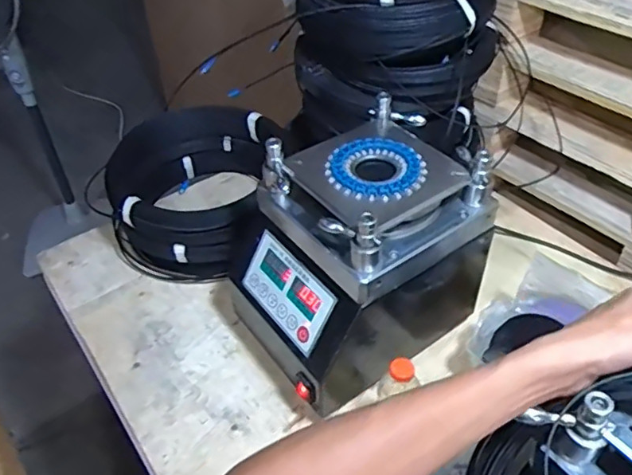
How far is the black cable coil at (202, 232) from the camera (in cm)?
98.0
